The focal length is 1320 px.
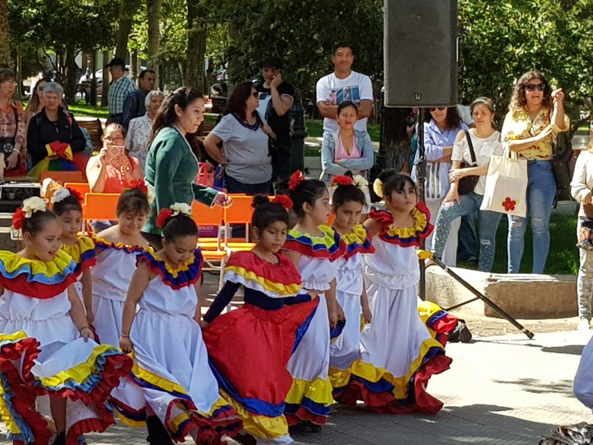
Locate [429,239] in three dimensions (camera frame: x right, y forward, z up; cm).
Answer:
(129, 1283, -16)

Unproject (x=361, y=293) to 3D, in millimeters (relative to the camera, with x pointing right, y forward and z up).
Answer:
(401, 8150, -437)

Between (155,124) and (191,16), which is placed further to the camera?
(191,16)

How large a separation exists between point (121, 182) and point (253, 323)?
4.71 metres

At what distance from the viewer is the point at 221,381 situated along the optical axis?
23.3 feet

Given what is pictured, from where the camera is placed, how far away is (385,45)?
1056 centimetres

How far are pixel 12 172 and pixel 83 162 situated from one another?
2.57ft

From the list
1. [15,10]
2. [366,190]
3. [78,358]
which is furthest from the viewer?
[15,10]

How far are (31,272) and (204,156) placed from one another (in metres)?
6.39

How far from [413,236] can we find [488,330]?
9.20ft

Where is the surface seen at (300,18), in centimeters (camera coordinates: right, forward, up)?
(5, 1671, 257)

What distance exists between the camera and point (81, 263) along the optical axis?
7306mm

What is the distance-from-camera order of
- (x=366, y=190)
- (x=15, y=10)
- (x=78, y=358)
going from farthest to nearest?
(x=15, y=10) → (x=366, y=190) → (x=78, y=358)

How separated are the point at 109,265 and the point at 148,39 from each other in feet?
95.5

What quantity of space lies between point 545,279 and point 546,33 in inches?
228

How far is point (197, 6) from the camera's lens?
20.9m

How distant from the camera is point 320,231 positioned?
310 inches

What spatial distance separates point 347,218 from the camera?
8.04 metres

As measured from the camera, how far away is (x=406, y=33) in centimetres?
1044

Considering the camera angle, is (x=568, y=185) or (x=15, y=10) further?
(x=15, y=10)

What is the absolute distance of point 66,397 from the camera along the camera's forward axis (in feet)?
21.2

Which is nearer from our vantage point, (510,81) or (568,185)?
(568,185)

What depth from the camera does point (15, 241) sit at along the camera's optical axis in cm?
1210
